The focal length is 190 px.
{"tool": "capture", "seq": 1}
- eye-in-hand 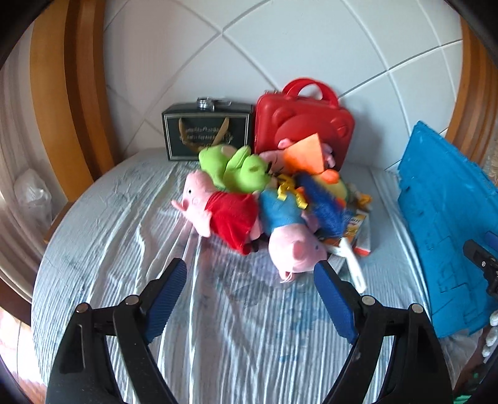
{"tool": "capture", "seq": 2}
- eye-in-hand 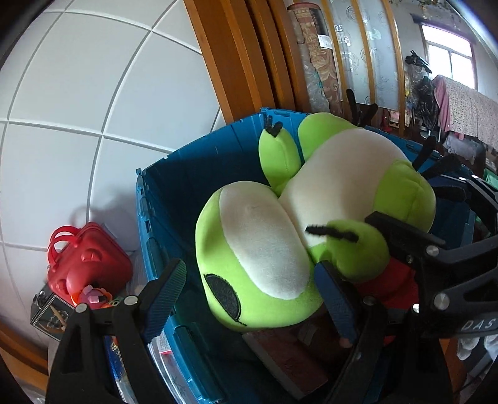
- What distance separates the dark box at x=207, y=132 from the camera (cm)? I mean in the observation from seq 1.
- 52 centimetres
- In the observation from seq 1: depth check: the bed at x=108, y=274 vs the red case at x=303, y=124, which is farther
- the red case
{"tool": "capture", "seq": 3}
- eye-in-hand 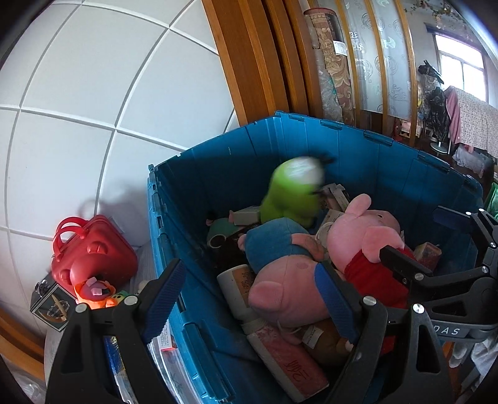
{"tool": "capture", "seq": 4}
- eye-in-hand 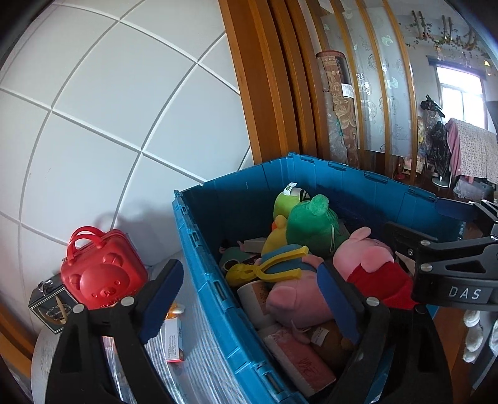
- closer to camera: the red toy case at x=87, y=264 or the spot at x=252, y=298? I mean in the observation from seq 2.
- the spot at x=252, y=298
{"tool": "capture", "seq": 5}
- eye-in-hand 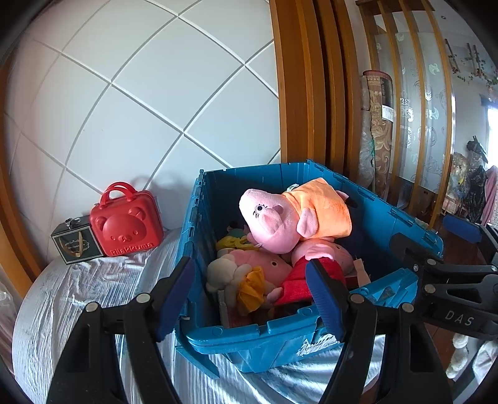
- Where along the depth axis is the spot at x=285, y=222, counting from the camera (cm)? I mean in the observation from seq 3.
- 28 centimetres
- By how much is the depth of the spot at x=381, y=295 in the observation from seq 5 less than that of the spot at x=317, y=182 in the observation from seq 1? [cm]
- 25 centimetres
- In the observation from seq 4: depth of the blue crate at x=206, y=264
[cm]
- 22 centimetres
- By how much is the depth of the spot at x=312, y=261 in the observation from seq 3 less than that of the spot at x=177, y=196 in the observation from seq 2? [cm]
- 28 centimetres
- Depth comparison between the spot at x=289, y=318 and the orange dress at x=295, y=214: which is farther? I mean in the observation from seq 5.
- the orange dress at x=295, y=214
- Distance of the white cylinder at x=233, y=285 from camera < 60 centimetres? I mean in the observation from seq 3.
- yes
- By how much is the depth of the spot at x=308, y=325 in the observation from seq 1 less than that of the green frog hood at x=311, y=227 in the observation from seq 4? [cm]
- 8 centimetres
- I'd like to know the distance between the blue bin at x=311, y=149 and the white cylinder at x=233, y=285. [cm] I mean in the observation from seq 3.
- 37 centimetres
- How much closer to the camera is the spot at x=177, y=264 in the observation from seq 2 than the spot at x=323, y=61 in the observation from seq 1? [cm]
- 34 centimetres
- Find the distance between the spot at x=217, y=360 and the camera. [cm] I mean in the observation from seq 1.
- 21 centimetres
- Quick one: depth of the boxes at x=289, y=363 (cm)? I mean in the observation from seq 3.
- 16 centimetres
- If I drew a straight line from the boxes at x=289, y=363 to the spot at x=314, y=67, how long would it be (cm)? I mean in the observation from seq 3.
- 107 centimetres
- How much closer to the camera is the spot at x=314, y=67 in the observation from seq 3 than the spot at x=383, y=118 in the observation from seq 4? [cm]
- 26 centimetres
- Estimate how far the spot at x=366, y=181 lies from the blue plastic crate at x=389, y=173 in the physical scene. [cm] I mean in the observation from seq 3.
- 6 centimetres
